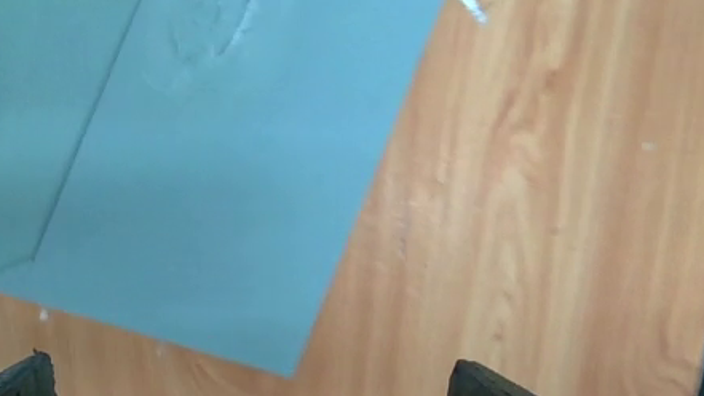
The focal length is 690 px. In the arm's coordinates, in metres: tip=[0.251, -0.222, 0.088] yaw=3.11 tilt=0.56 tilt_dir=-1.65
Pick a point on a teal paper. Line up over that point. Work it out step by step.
Teal paper: pixel (139, 59)
Going straight down, the gripper lands at: (245, 267)
Error right in the picture ≈ -0.031 m
Error up in the picture ≈ 0.064 m
Picture right, in the arm's axes = (cos(yaw), sin(yaw)) = (cos(3.11), sin(3.11)) = (-1.000, 0.032)
Picture up, in the arm's axes = (-sin(yaw), cos(yaw)) = (-0.032, -1.000)
Move = error right × picture right + error up × picture up = -0.031 × (-1.000, 0.032) + 0.064 × (-0.032, -1.000) = (0.029, -0.065) m
New position = tip + move = (0.251, -0.222) + (0.029, -0.065) = (0.280, -0.287) m
Distance to move = √(0.029² + (-0.065)²) = 0.071 m
Lined up already (within 0.02 m)? 0.071 ≥ 0.02, so no
